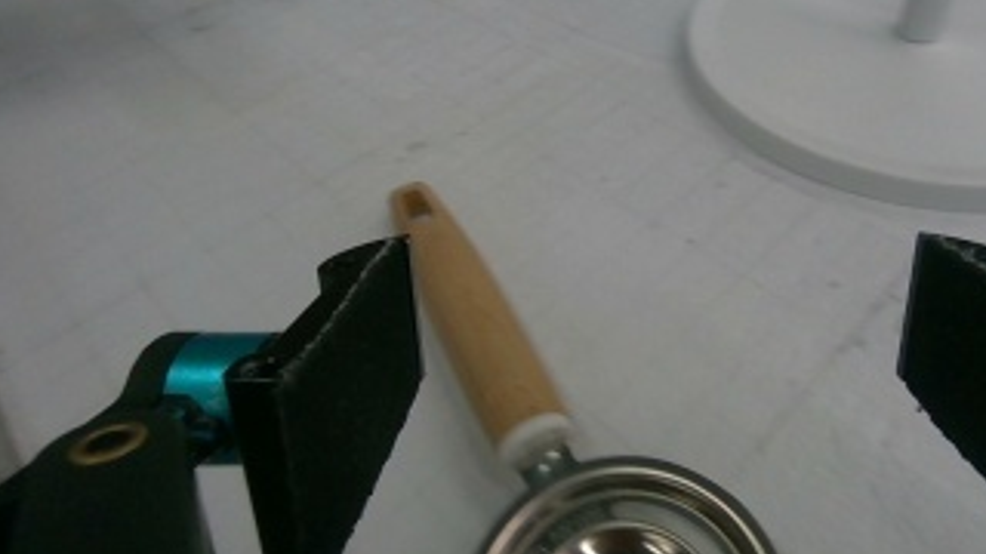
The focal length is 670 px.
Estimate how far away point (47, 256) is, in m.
0.251
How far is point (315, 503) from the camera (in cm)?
7.1
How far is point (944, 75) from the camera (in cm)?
27.4
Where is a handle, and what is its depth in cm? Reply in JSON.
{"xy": [503, 377], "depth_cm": 17.9}
